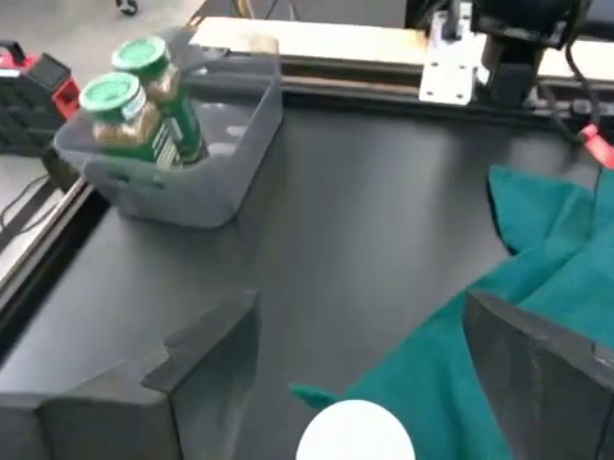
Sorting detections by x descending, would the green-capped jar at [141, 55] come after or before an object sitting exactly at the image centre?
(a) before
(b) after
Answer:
b
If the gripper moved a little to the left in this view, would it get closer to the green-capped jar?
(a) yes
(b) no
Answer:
a
